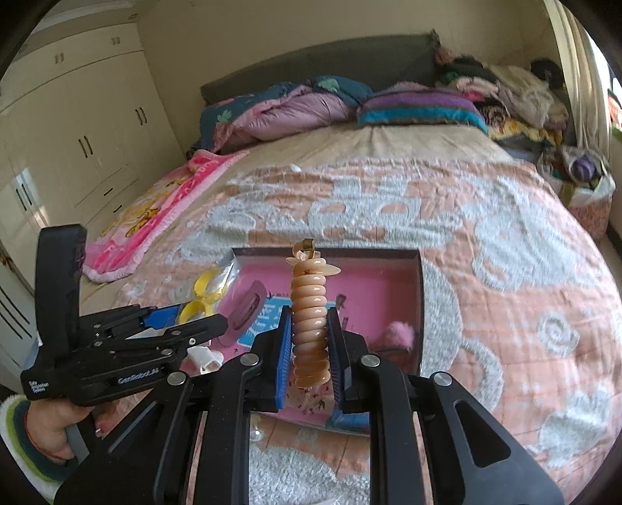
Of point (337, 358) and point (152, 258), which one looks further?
point (152, 258)

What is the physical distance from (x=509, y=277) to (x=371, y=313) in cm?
20.7

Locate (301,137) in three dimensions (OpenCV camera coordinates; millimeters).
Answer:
(-37, -596, 1102)

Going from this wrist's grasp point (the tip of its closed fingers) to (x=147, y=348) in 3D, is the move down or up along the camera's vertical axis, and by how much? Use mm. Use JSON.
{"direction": "down", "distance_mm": 23}

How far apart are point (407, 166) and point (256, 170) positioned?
1.623 feet

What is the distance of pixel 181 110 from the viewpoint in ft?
6.738

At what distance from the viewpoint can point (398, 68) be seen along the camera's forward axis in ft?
4.164

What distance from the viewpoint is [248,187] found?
0.670 metres

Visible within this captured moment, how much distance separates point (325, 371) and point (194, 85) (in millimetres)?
2801

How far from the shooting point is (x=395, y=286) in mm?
294

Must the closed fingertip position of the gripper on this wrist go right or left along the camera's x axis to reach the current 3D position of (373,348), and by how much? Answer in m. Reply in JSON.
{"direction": "right", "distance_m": 0.063}

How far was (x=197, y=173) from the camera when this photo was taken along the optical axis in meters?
0.885

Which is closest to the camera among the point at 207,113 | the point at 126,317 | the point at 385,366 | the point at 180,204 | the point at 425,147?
the point at 385,366

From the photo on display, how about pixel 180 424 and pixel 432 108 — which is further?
pixel 432 108

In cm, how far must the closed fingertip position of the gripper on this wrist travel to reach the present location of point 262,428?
16.8

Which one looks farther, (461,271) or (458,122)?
(458,122)

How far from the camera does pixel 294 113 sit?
1.082 m

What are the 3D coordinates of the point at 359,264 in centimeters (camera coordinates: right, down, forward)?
(7.0, 1.3, 32.5)

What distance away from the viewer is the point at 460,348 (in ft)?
0.672

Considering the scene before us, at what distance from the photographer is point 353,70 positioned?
1.380 metres

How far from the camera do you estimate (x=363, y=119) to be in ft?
3.098

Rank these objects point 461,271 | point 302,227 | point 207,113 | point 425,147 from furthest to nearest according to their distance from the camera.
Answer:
point 207,113, point 425,147, point 302,227, point 461,271

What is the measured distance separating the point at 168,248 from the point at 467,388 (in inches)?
26.59

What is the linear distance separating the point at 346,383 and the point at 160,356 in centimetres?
10.6

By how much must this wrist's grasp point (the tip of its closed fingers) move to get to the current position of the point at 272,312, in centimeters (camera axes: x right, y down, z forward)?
(-5.0, 4.0, 18.1)

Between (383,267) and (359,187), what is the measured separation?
273 millimetres

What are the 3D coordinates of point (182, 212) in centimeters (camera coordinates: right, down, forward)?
(-43.7, -14.9, 73.5)
